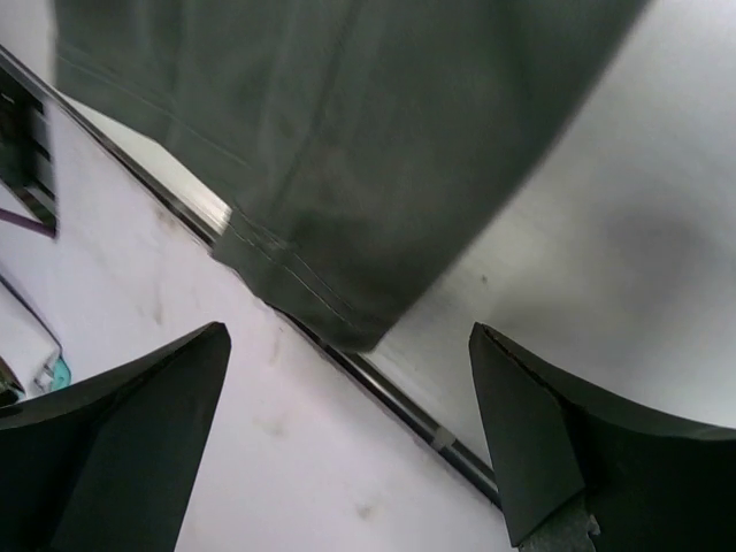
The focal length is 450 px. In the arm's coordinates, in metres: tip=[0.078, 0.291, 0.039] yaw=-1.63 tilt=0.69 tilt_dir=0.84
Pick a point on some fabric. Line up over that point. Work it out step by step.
Fabric: at (363, 132)
Spot straight below the gripper: (369, 316)
Error right in the image ≈ -0.004 m
Error up in the image ≈ 0.062 m
Image right, in the arm's axes = (cos(yaw), sin(yaw)) = (cos(-1.63), sin(-1.63)) = (-0.059, -0.998)
Image up, in the arm's axes = (-sin(yaw), cos(yaw)) = (0.998, -0.059)
Move = error right · image right + error up · image up = -0.004 · (-0.059, -0.998) + 0.062 · (0.998, -0.059) = (0.062, 0.000) m
Goal = tip + move = (0.078, 0.291) + (0.062, 0.000) = (0.140, 0.291) m
Length of the move = √(0.062² + 0.000²) = 0.062 m
Lined up to begin with (within 0.02 m)? 0.062 ≥ 0.02, so no
